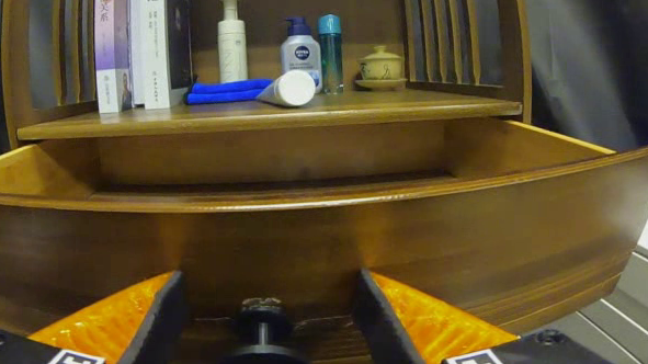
How far apart are the countertop located at (269, 114) and the blue cloth located at (225, 88) in real space, point to point? Measure in cm.
19 cm
Which is closer: the spot at (446, 65), the countertop located at (269, 114)?
the countertop located at (269, 114)
Tell me which of the spot at (475, 271) and the blue cloth located at (225, 88) is more distant from the lens.
the blue cloth located at (225, 88)
Camera-wise, the spot at (88, 147) or the spot at (470, 338), which is closer?
the spot at (470, 338)
What's the distance to the spot at (488, 118) from the camera position? Measure in cm.
36 cm
Compute the norm of the vector from the spot at (475, 271) to the spot at (488, 118). Measure in cm.
26 cm
Straight-line distance, the spot at (470, 338) to the spot at (509, 217)? Measure in cm.
8 cm
Please tell me whether the spot at (220, 228) or the spot at (509, 217) is farther from the camera.
the spot at (509, 217)
